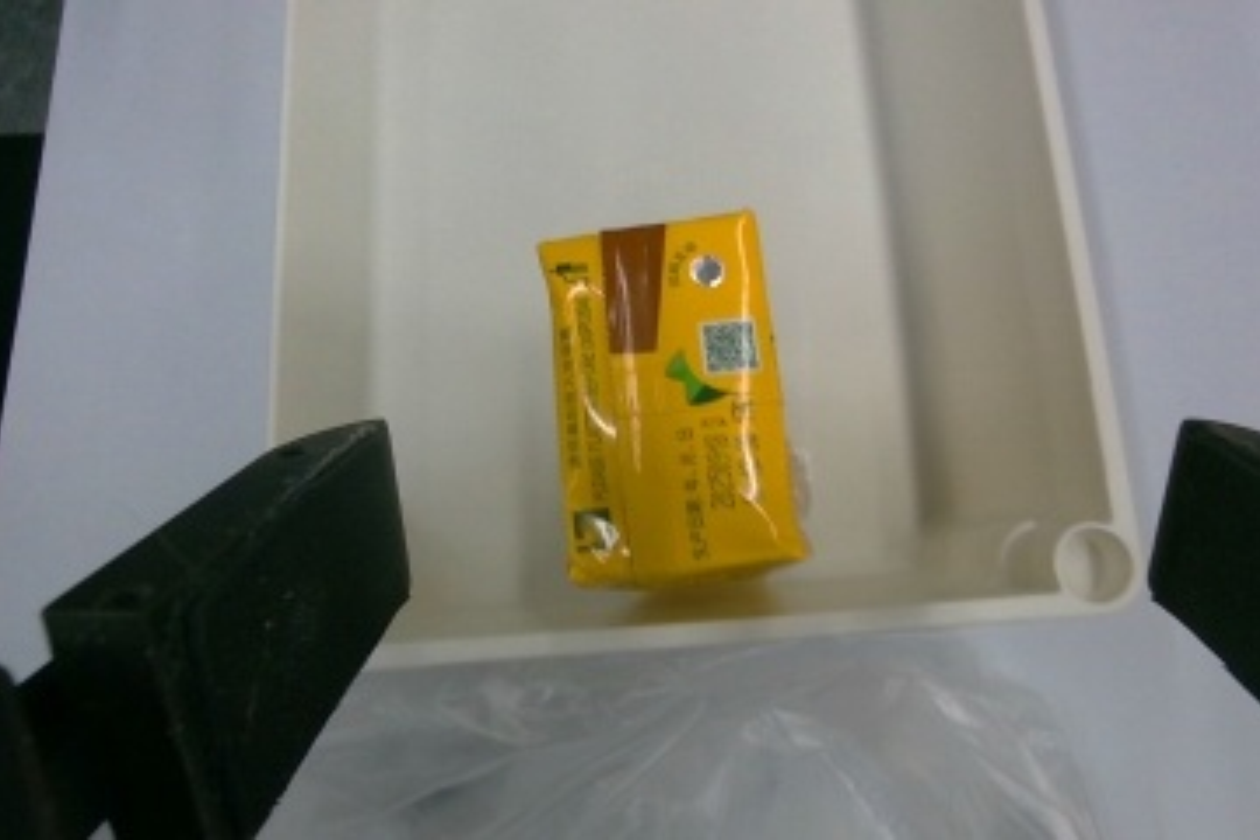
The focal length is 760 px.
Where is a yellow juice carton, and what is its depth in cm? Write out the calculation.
Position in the image: (677, 463)
Opposite edges: (639, 230), (691, 583)
Size in the image = sqrt((691 - 639)^2 + (583 - 230)^2) = 357 px
True size: about 6.2 cm
Distance = focal length * true size / size in the image = 760 * 6.2 / 357 = 13.2 cm
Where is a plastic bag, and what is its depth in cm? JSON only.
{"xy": [824, 736], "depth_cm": 19.3}
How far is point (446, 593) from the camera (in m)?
0.223
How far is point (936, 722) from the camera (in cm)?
20.3
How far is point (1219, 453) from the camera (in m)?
0.079
